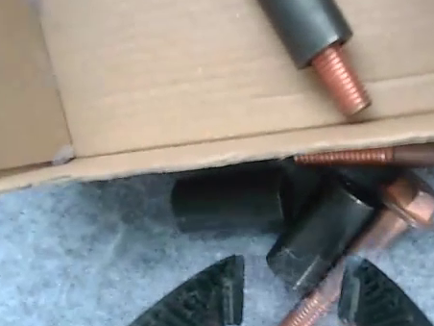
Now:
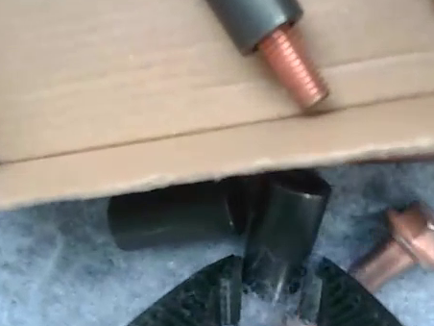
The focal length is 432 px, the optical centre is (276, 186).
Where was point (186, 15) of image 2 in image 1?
[249, 34]
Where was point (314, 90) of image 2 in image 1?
[358, 100]
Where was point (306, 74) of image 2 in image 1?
[352, 86]
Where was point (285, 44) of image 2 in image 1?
[336, 60]
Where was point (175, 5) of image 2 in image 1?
[240, 25]
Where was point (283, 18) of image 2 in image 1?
[335, 37]
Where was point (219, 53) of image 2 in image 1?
[275, 66]
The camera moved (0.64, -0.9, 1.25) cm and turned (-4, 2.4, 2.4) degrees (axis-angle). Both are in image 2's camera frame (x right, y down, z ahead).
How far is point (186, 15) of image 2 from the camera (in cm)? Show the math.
In image 1: (249, 34)
Lens distortion: small
Corrected for the turn = (249, 34) rotated by (4, -2.4, -2.4) degrees = (223, 0)
Parallax in x = 223 - 186 = 37 px
Pixels from centre = 223 - 276 = -53 px
Depth = (focal length × move right - pixels from centre × move ahead) / parallax = (432 × 0.64 - (-53) × 1.25) / 37 = (276.48 - (-66.25)) / 37 = 342.73 / 37 = 9.3 cm
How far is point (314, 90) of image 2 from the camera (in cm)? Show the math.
In image 1: (358, 100)
Lens distortion: small
Corrected for the turn = (358, 100) rotated by (4, -2.4, -2.4) degrees = (336, 66)
Parallax in y = 66 - 90 = -24 px
Pixels from centre = 66 - 186 = -120 px
Depth = (focal length × move down - pixels from centre × move ahead) / parallax = (432 × (-0.9) - (-120) × 1.25) / (-24) = (-388.8 - (-150)) / (-24) = -238.8 / (-24) = 10.0 cm
